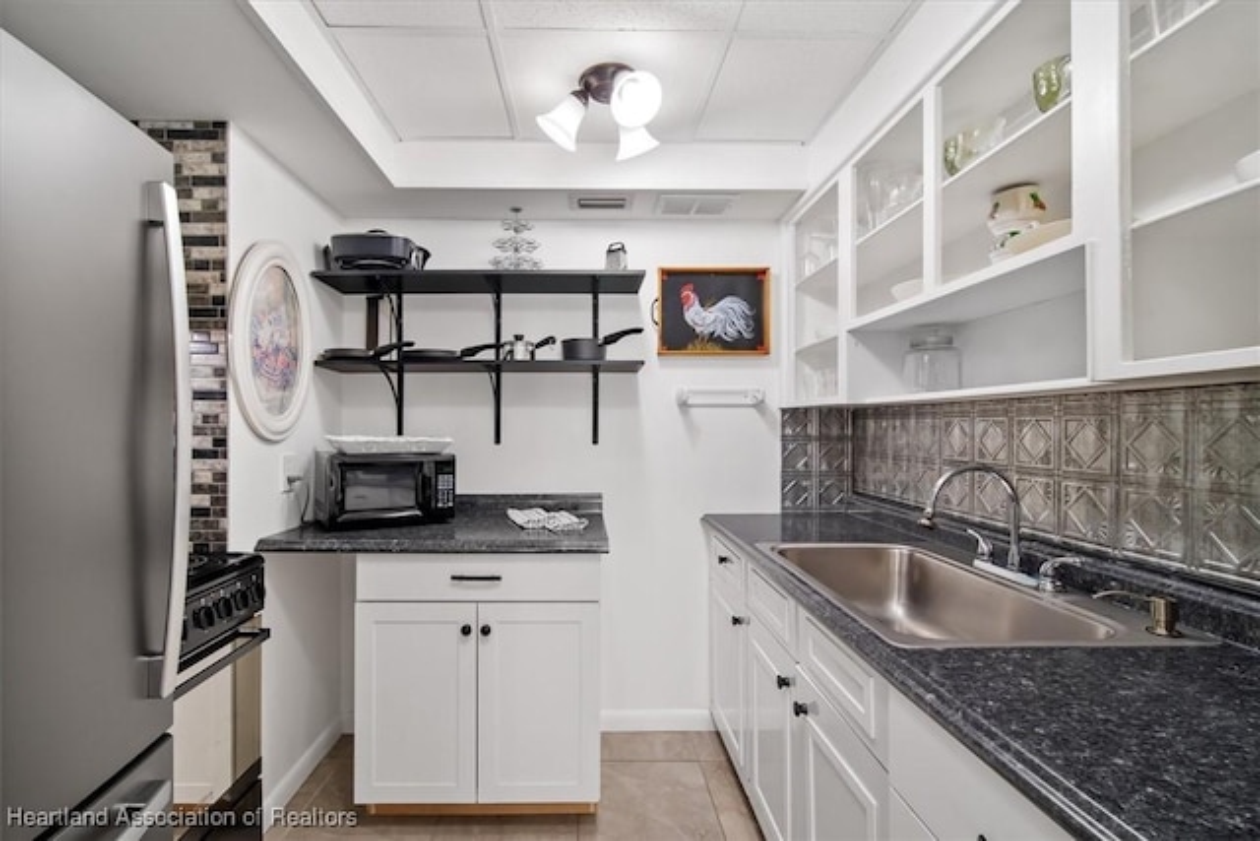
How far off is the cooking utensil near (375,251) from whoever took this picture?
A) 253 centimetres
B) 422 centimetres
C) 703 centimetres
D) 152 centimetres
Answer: A)
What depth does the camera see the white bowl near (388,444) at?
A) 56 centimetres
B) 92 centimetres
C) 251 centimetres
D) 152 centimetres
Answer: C)
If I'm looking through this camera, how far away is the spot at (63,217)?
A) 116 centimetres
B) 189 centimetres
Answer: A)
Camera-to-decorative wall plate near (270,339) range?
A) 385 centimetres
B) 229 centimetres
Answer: B)
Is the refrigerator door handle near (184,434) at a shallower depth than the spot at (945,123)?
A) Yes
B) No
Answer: A)
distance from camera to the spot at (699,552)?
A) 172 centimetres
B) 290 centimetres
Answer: B)
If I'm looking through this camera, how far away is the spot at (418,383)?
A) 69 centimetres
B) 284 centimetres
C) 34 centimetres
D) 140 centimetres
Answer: B)
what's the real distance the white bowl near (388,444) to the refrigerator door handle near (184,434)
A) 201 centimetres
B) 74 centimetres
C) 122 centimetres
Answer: C)
